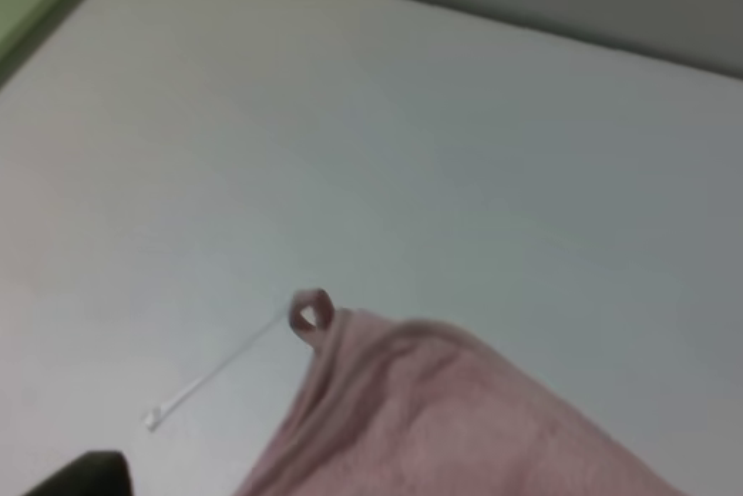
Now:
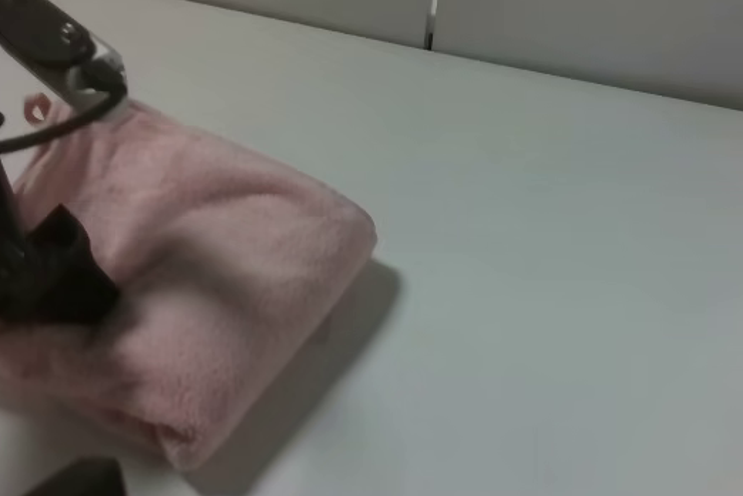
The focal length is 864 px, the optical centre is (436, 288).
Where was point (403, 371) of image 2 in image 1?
out of view
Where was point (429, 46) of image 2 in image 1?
out of view
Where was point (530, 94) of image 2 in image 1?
out of view
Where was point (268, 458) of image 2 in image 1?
out of view
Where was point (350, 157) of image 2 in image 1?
out of view
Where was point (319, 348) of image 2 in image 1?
out of view
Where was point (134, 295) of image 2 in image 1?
out of view
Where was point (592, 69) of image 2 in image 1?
out of view
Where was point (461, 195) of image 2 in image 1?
out of view
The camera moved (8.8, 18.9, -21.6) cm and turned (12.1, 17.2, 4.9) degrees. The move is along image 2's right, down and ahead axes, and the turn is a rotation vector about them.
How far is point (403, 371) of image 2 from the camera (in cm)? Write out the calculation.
Same point in image 1: out of view, so can't triangulate
Estimated depth: about 46.4 cm
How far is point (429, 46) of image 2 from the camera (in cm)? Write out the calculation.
Same point in image 1: out of view, so can't triangulate
Estimated depth: about 69.9 cm
